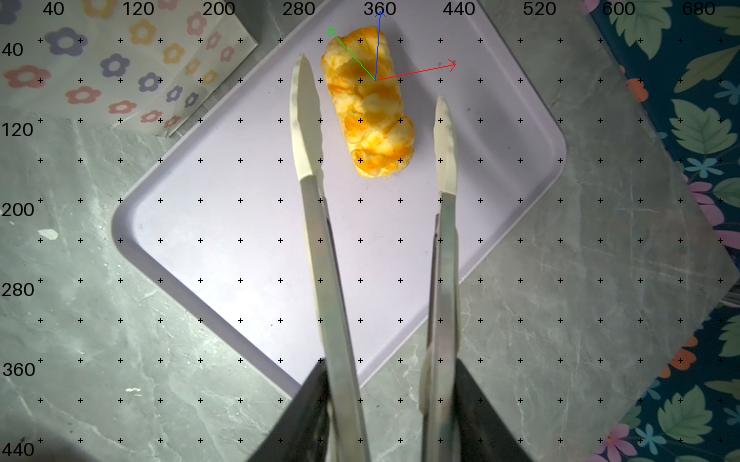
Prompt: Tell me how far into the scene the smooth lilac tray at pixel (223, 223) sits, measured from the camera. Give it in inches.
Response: around 9.4 in

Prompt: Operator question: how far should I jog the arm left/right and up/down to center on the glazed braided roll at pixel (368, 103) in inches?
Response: left by 0.5 in, then up by 2.9 in

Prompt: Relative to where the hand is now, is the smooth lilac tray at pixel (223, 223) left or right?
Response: left

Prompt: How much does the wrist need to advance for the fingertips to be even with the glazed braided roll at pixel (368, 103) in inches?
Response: around 6.4 in

